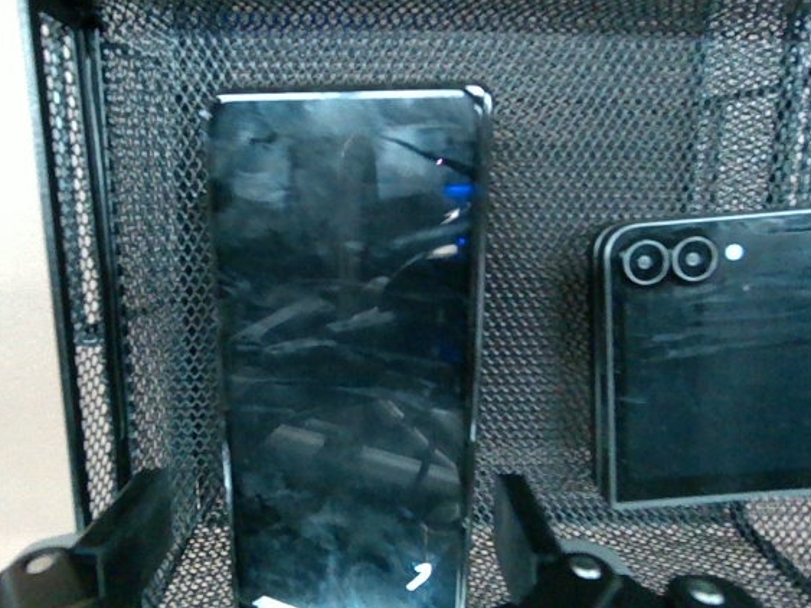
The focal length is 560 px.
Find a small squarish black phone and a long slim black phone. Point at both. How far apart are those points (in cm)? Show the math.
Small squarish black phone: pixel (718, 355), depth: about 15.2 cm
Long slim black phone: pixel (349, 355), depth: about 15.4 cm
Gap across the image: about 10.1 cm
Depth gap = 15.4 - 15.2 = 0.2 cm
Total distance = sqrt(gap across the image^2 + depth gap^2) = sqrt(10.1^2 + 0.2^2) = 10.1 cm
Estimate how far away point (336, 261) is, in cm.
15.0
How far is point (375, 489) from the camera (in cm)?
15.8
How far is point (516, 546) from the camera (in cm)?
12.4
